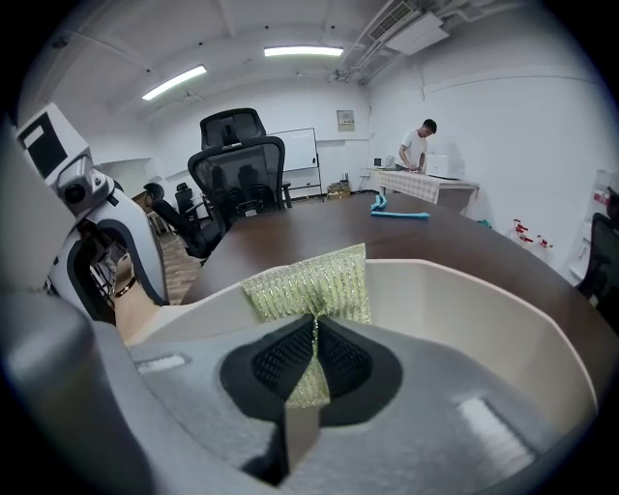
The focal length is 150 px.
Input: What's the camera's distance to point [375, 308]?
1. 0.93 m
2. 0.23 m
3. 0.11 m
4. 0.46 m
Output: 3.
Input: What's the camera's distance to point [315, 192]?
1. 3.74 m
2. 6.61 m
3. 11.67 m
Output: 1.
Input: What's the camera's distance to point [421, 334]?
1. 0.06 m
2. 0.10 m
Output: 2.
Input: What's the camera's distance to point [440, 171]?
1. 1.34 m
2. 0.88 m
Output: 1.
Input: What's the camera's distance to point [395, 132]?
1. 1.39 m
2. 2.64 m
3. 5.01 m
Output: 2.
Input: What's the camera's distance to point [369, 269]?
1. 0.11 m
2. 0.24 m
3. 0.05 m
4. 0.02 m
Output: 1.
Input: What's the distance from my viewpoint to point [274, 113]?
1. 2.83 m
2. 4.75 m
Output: 1.
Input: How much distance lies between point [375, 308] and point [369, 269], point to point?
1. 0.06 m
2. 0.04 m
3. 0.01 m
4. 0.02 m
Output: 2.
